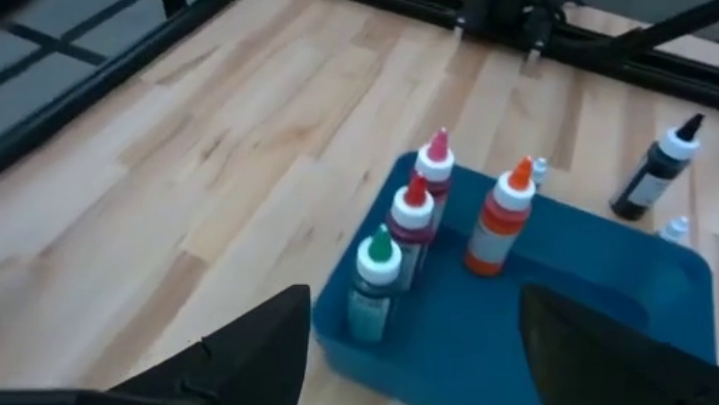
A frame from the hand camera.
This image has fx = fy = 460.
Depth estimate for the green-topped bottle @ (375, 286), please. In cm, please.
29.3 centimeters.

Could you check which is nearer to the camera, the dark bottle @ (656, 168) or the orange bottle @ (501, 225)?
The orange bottle.

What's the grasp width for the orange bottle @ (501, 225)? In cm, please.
3.3 centimeters.

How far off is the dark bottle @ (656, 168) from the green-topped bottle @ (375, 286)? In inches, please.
11.5 inches.

